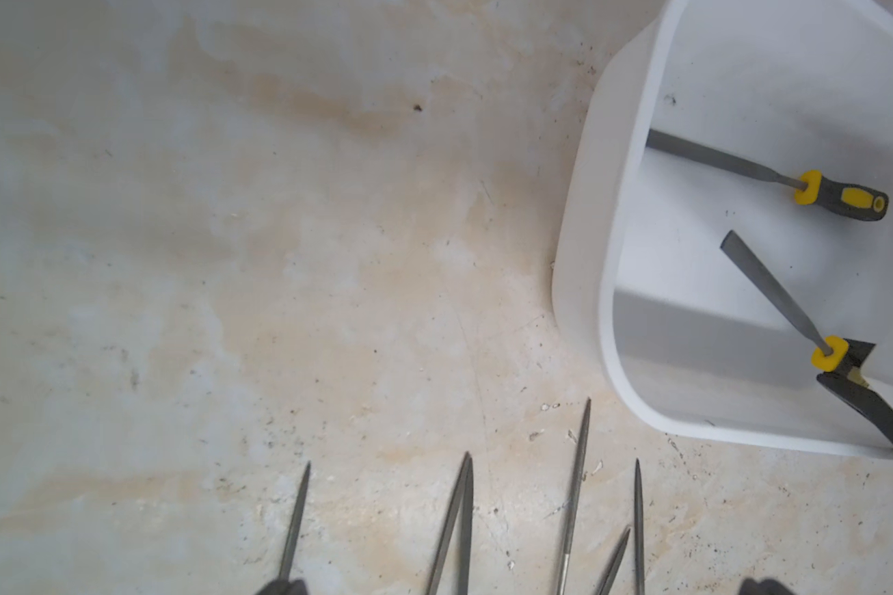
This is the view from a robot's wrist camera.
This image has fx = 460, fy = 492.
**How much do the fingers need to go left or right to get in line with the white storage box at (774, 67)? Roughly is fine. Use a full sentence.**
The arm's lateral step to align the jaws with the white storage box at (774, 67) is 5 inches right.

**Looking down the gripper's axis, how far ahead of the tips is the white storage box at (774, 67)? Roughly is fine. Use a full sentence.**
The approach-axis offset between the TCP and the white storage box at (774, 67) is 7 inches.

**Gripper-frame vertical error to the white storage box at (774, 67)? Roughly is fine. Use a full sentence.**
In the wrist camera image, the vertical offset of the white storage box at (774, 67) from the gripper's pointing line is 4 inches up.

